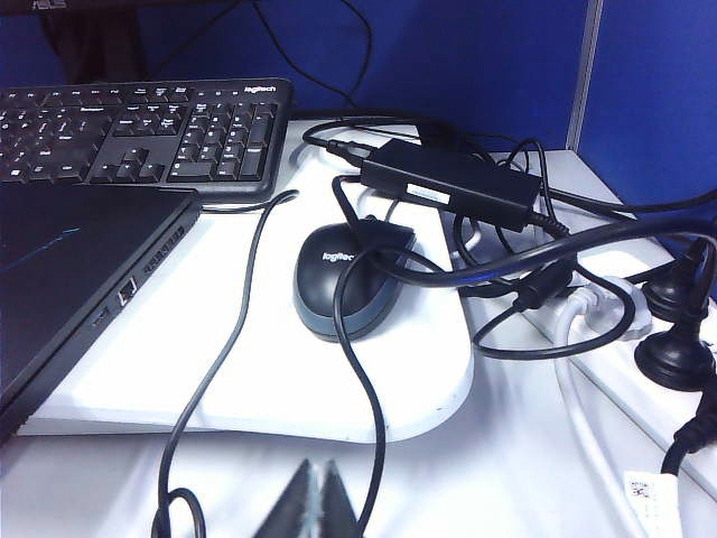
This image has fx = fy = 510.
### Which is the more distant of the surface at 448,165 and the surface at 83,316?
surface at 448,165

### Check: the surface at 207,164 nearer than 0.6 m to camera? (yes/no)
Yes.

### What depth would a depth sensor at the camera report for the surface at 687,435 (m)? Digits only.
0.229

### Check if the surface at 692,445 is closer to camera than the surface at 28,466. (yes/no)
Yes.

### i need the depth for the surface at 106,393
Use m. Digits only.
0.236

